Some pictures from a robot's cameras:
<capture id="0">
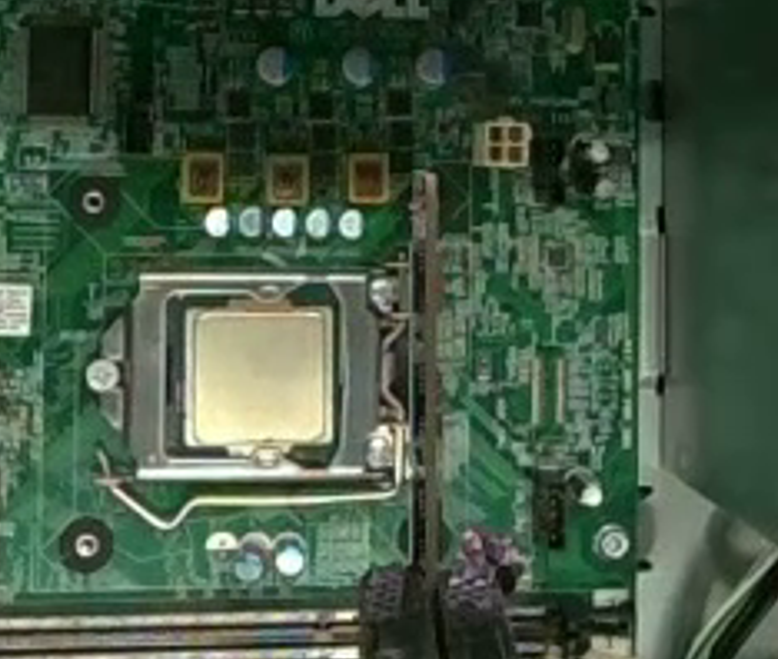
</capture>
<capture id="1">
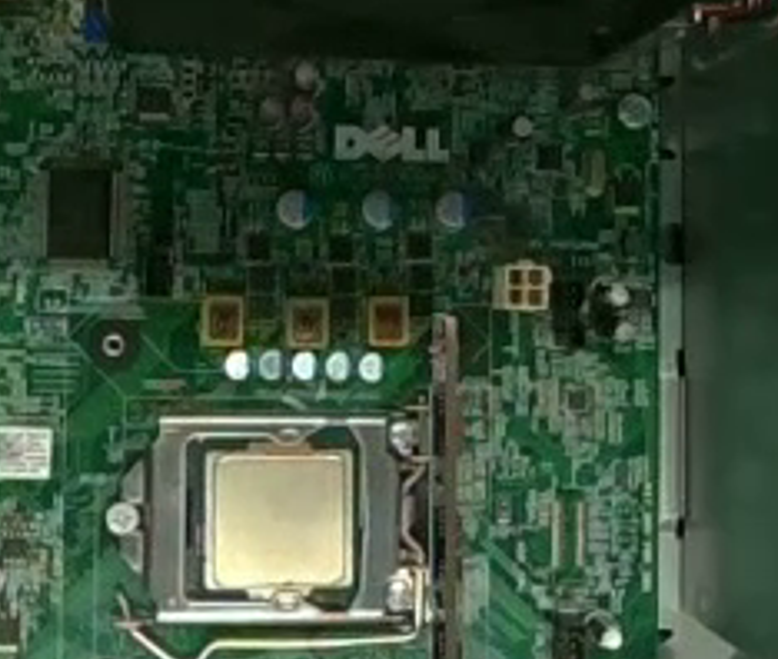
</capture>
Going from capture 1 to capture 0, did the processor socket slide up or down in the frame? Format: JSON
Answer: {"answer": "up"}
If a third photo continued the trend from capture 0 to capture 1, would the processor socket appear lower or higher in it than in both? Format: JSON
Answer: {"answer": "lower"}
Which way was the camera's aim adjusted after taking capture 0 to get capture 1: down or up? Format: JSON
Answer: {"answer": "up"}
